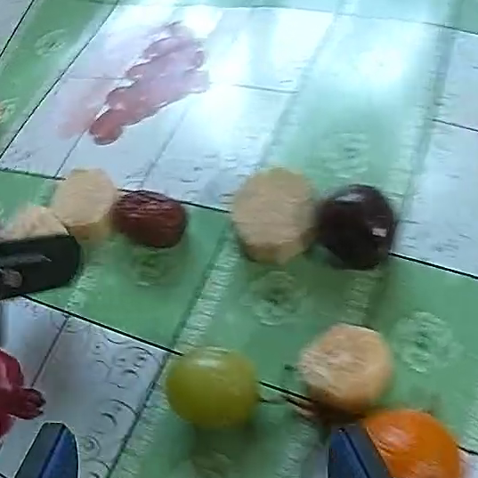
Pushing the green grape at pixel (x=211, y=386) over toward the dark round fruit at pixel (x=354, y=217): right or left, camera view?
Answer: Right
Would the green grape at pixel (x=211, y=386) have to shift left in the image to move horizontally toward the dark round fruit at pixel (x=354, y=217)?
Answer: No
